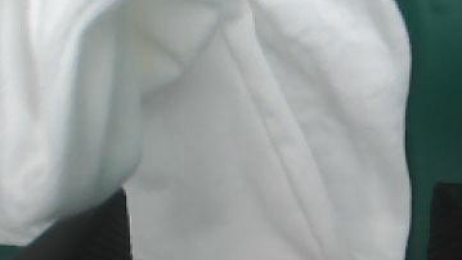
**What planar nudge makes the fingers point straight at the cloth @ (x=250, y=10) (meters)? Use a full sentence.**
The sideways and vertical offset from the gripper's axis to the cloth is 0.005 meters to the left and 0.028 meters up.

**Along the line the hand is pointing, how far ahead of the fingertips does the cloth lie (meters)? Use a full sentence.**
Ignoring sideways offset, the cloth is ahead of the fingertips along the gripper's axis by 0.055 meters.

